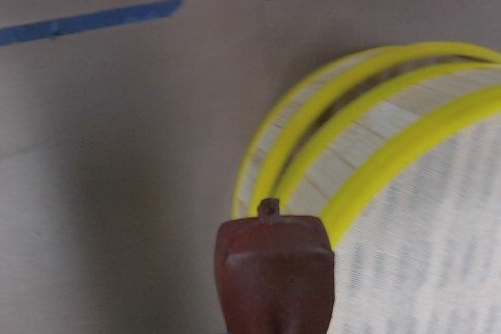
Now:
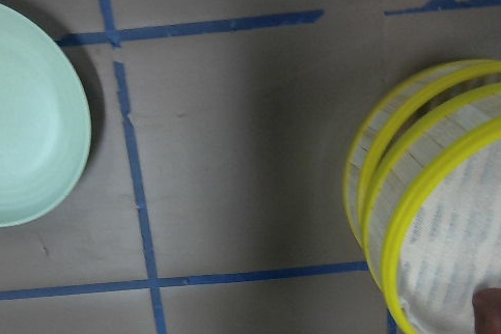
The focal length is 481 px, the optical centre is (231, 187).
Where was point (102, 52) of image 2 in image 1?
out of view
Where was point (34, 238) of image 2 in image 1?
out of view
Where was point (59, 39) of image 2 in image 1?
out of view
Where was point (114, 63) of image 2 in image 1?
out of view
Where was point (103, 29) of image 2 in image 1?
out of view
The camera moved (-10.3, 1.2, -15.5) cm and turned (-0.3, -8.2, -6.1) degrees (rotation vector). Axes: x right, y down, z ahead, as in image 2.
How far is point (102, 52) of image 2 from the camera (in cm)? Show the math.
In image 1: out of view, so can't triangulate
Depth by eye ≈ 45.9 cm
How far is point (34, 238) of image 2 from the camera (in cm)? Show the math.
In image 1: out of view, so can't triangulate
Depth by eye ≈ 50.5 cm
